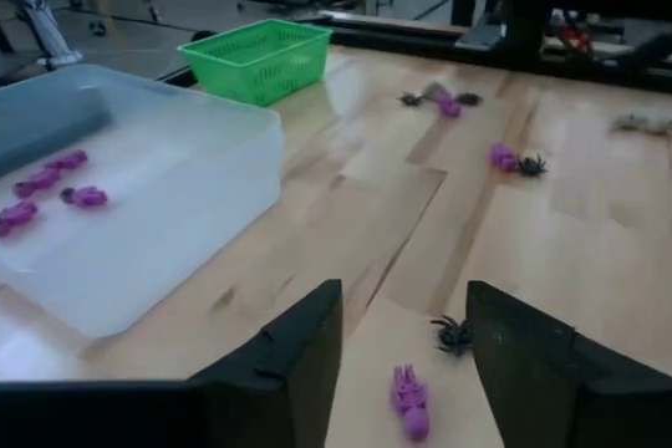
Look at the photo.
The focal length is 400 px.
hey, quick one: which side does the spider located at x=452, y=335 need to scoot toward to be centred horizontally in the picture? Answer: Left
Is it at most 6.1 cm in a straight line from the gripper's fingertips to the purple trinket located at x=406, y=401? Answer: Nope
